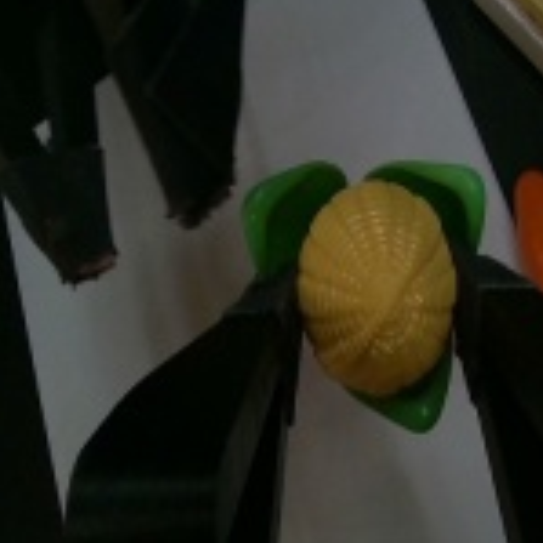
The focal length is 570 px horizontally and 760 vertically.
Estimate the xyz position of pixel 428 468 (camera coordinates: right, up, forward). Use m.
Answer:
(0.065, -0.061, 0.234)

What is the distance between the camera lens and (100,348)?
0.295 metres

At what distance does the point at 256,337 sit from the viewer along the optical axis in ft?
0.344

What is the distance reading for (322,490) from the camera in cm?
24.7

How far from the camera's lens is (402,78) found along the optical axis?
0.865 ft

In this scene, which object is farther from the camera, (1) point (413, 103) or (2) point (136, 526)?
(1) point (413, 103)

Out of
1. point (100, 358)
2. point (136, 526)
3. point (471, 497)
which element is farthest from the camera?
point (100, 358)

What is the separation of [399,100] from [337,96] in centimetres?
3.0

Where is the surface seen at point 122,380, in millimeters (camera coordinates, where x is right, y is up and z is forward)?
(-70, -38, 288)

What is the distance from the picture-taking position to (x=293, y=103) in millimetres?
280

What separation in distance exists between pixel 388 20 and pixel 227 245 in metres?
0.114

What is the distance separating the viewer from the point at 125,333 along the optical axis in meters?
0.291

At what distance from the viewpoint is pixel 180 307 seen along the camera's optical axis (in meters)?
0.283

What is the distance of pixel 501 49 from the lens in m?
0.250

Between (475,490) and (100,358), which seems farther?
(100,358)

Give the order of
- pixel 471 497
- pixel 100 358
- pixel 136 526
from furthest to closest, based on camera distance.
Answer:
pixel 100 358, pixel 471 497, pixel 136 526

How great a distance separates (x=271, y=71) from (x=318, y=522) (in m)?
0.162

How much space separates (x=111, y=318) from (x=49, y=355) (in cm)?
3.5

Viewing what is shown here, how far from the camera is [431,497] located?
0.761 ft

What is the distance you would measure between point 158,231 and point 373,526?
0.481ft

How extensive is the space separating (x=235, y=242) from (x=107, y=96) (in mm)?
101

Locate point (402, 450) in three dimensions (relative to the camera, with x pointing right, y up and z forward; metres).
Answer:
(0.055, -0.056, 0.239)
